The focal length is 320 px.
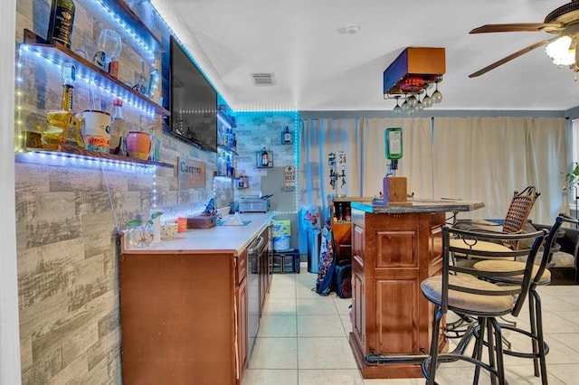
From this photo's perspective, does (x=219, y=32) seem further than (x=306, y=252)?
No

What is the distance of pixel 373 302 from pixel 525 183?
4.65 meters

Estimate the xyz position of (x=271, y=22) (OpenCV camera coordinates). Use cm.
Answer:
(-14, -132, 244)

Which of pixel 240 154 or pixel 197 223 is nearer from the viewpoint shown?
pixel 197 223

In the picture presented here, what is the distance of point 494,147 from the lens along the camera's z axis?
514 cm

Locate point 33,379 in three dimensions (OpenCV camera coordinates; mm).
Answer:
(-919, 669, 1135)

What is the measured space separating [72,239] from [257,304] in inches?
59.4

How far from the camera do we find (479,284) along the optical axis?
1.55 metres

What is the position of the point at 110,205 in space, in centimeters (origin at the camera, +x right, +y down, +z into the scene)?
(-93, 7, 164)

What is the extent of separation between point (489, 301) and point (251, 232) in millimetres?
1537

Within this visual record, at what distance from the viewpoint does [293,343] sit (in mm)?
2523

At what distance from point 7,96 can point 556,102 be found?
639 centimetres

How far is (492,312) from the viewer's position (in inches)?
55.7

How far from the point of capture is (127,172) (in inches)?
70.7

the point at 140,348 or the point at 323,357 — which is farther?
the point at 323,357

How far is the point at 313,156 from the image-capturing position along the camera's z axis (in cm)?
511

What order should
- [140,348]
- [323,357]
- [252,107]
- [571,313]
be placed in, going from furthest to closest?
[252,107] → [571,313] → [323,357] → [140,348]

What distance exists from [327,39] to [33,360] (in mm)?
2775

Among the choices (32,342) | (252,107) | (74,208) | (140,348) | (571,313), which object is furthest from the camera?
(252,107)

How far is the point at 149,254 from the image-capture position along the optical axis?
171 centimetres

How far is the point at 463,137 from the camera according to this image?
513cm

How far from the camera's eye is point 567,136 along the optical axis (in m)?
5.16

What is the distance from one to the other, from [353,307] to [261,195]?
297 cm
